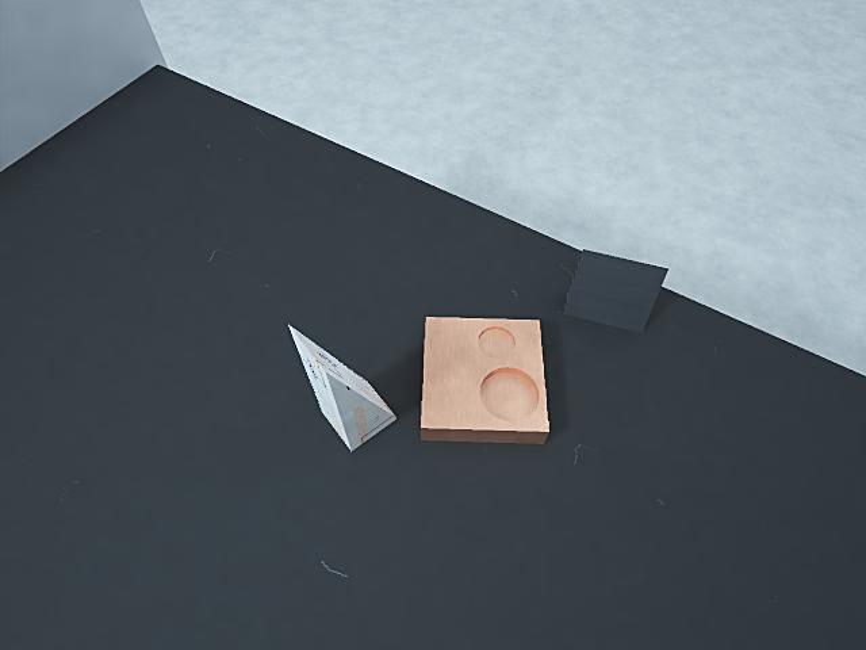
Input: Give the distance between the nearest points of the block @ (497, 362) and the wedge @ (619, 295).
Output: 4 centimetres
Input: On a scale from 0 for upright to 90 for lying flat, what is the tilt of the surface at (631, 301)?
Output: 21 deg
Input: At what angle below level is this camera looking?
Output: 58 deg
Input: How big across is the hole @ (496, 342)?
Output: 3 centimetres
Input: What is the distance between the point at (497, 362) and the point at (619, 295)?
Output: 13 centimetres
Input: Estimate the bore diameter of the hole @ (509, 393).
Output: 5 centimetres
